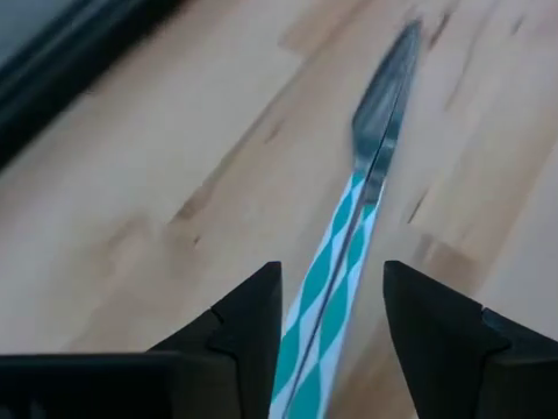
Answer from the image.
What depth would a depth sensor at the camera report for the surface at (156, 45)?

The camera is 22.7 cm from the surface at (156, 45).

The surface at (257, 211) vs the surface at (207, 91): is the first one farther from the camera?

No

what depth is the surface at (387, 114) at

It's about 18.8 cm away.

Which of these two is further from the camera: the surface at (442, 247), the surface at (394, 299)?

The surface at (442, 247) is the farther one.

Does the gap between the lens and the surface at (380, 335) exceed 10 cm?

Yes

